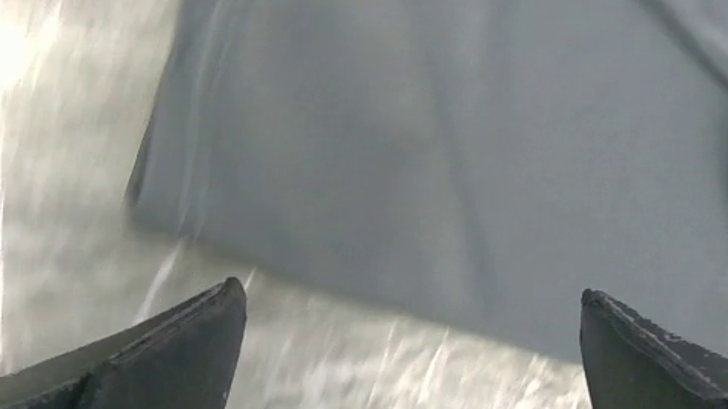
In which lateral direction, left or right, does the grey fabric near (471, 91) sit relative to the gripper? Right
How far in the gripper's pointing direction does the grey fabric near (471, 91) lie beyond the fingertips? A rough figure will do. Around 15 cm
